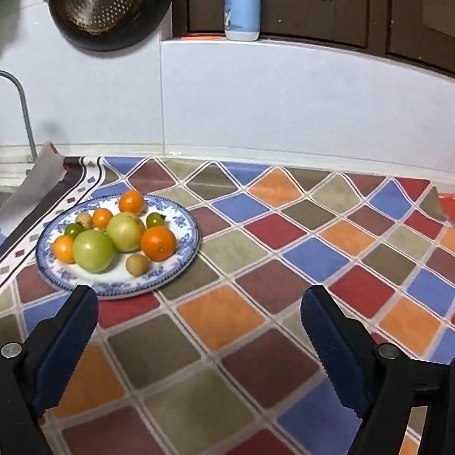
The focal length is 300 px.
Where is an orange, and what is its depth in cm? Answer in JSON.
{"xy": [158, 241], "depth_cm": 34.4}
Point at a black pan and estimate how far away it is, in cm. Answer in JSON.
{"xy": [142, 19], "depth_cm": 40.0}
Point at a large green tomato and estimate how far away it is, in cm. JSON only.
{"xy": [93, 247], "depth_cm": 32.4}
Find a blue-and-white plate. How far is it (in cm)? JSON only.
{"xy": [115, 282], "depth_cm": 32.0}
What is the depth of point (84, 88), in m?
0.501
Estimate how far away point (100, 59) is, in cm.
46.9
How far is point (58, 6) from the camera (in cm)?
38.5
